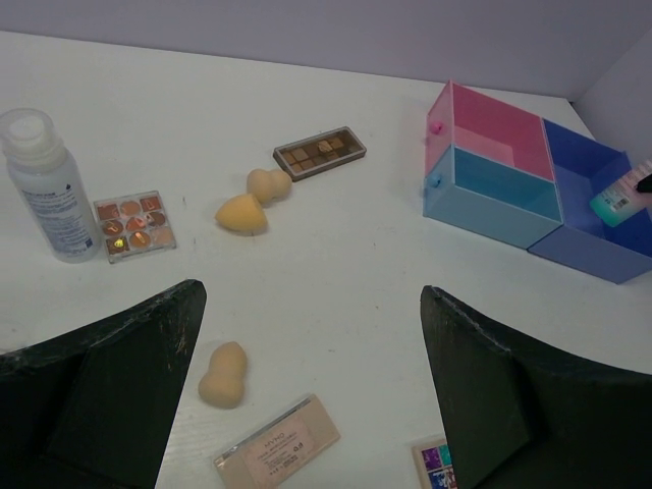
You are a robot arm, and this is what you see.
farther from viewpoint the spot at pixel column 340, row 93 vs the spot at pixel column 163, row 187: spot at pixel column 340, row 93
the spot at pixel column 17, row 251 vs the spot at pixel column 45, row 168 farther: spot at pixel column 17, row 251
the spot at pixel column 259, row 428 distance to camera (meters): 0.36
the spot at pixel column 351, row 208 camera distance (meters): 0.52
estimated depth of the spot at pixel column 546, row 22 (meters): 0.68
